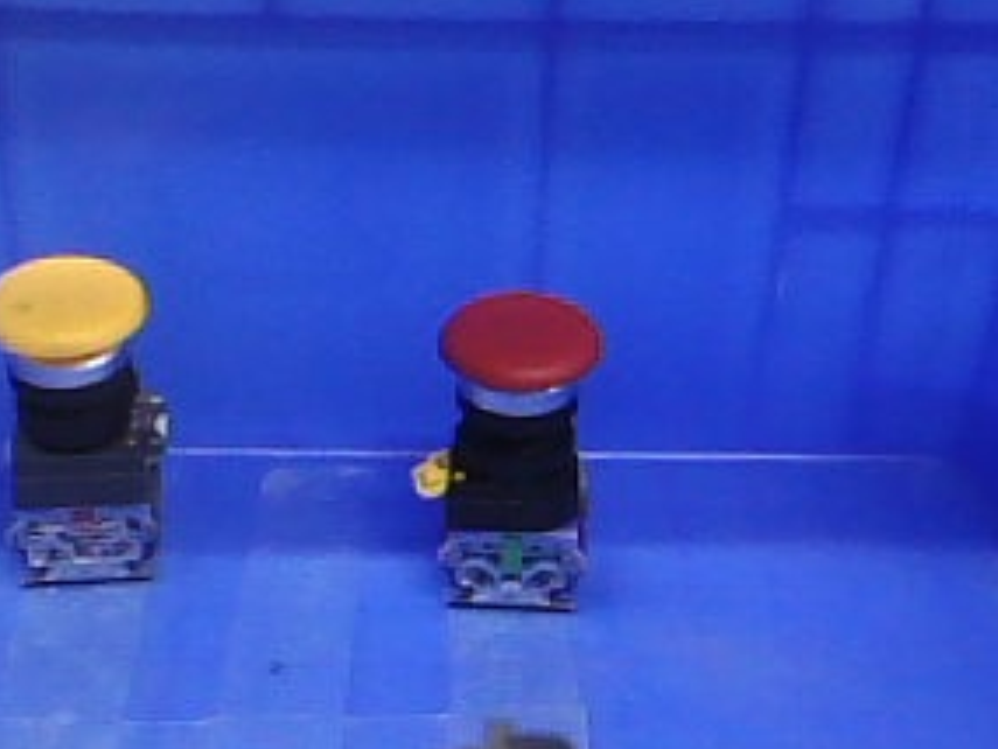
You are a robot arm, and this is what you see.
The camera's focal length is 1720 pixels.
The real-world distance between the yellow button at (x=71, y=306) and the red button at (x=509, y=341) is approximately 102 mm.
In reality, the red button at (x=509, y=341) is 37 mm wide.
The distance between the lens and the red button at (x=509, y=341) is 402 mm.
